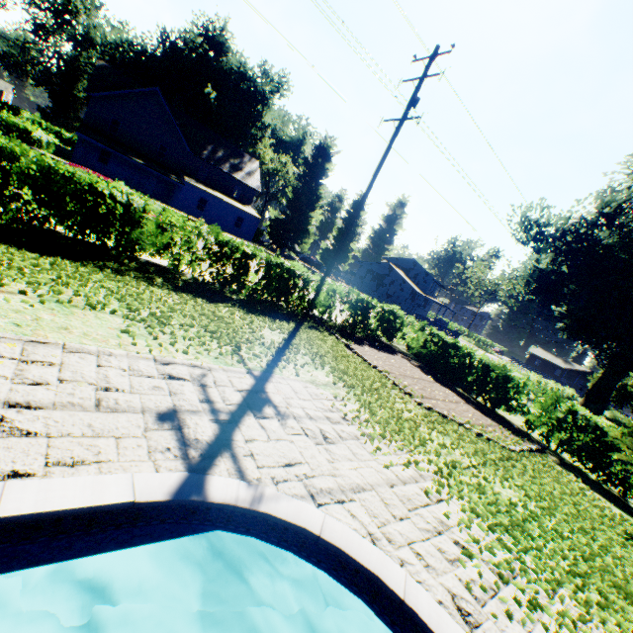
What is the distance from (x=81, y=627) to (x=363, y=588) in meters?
2.68

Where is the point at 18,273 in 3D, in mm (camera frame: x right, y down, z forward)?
(-4980, -718, 5285)

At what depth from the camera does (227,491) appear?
10.3 ft

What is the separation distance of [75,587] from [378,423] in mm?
4981

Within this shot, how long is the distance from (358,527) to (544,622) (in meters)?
2.23

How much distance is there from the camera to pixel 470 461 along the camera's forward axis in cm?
671

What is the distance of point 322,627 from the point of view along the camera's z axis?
3.30m

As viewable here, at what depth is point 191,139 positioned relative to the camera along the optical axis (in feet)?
132

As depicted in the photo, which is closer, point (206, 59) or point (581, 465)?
point (581, 465)

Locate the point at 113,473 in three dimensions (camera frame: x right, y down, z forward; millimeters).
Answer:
(-1804, 1391, 2809)

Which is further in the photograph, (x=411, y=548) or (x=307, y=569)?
(x=411, y=548)

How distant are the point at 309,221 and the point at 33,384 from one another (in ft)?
123

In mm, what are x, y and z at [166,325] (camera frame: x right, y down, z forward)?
(-2907, 182, 6141)

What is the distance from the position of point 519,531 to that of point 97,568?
5.65 meters

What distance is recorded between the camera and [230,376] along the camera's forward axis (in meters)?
5.46

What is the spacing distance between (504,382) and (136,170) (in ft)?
141

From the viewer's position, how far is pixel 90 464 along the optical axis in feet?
9.15

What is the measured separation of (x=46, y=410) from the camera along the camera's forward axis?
3.10 meters

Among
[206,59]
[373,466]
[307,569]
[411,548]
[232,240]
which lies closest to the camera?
[307,569]

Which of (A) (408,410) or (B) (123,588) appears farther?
(A) (408,410)

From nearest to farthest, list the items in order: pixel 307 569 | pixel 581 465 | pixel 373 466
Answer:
pixel 307 569, pixel 373 466, pixel 581 465

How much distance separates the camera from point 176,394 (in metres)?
4.29

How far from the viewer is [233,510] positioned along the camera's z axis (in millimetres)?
3137
